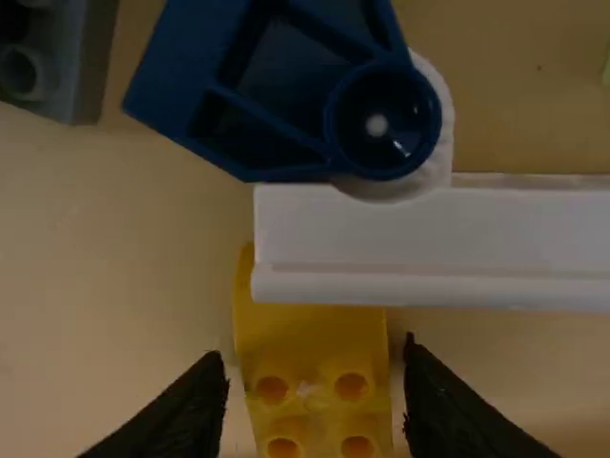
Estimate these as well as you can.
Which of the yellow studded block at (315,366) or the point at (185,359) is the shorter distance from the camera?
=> the yellow studded block at (315,366)
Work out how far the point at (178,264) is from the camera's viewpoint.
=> about 9.6cm
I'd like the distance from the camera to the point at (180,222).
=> about 9.2cm
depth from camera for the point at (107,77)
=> about 8.2cm
